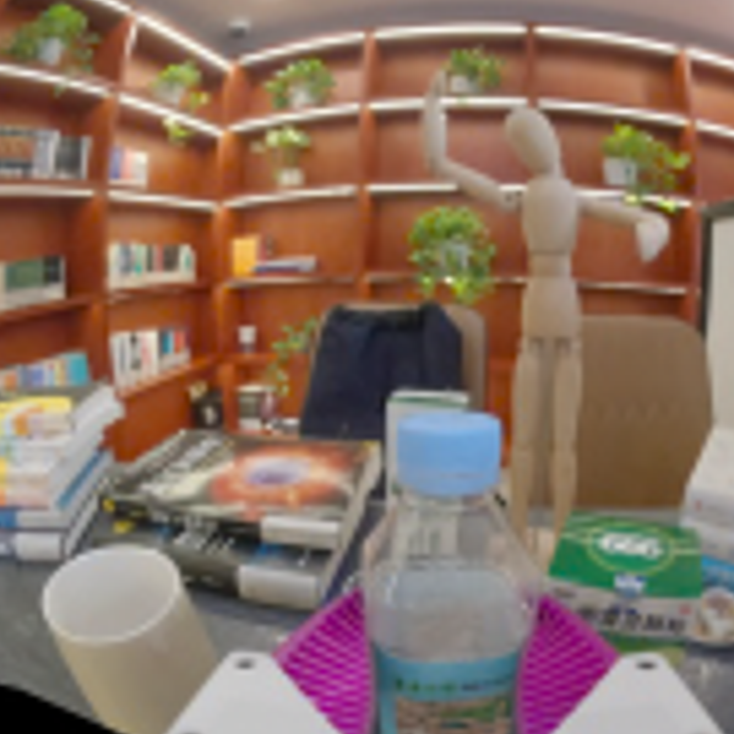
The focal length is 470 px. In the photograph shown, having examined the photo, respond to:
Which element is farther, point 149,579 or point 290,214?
point 290,214

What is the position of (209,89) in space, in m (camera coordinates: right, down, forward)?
(-0.953, -1.556, 2.234)

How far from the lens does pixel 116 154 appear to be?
171.6 centimetres

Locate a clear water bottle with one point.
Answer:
(448, 617)

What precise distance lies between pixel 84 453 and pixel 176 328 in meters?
2.065

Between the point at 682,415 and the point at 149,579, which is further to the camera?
the point at 682,415

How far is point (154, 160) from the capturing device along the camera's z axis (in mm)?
2066

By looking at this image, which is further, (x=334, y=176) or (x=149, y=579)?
(x=334, y=176)

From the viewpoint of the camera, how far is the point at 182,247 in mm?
2286

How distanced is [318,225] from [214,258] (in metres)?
0.591

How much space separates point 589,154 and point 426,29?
1013 millimetres

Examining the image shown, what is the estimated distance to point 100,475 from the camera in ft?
1.479

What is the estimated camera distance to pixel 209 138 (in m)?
2.345

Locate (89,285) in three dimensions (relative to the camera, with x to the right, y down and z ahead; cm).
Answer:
(-112.2, -33.3, 163.5)

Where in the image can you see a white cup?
[116,633]

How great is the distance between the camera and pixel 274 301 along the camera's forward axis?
2581 mm

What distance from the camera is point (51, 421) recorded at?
0.401 meters

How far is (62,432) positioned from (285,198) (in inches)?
82.89

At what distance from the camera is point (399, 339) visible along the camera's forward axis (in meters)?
0.954
